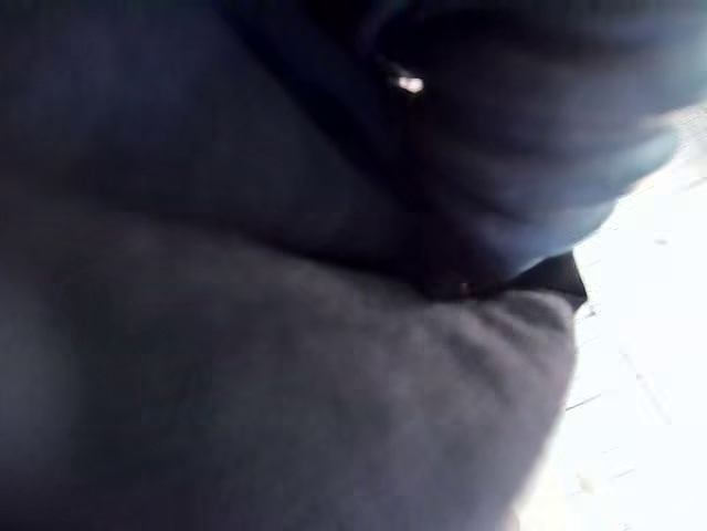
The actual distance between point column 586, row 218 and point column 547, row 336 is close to 0.032 m.
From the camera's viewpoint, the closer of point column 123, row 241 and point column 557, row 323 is point column 123, row 241.
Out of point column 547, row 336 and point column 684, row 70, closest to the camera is point column 684, row 70.
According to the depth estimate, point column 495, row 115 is 0.064 m from the camera.
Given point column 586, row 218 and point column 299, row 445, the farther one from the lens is point column 586, row 218.
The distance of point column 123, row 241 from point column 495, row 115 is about 0.066 m.
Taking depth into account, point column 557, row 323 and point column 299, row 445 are 0.060 m apart.
